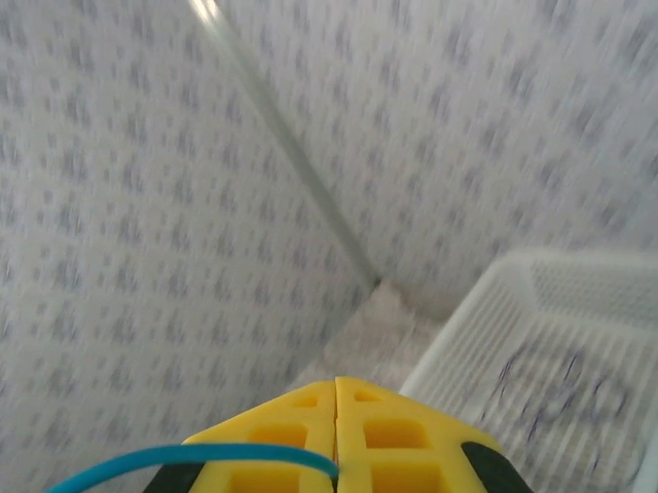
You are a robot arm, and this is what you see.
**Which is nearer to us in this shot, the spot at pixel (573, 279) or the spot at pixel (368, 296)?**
That's the spot at pixel (573, 279).

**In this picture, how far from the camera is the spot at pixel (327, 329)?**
I'd estimate 94.2 cm.

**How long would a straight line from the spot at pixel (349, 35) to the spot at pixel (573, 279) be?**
About 47.5 cm, straight-line.

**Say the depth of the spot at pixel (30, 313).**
Roughly 60.8 cm.

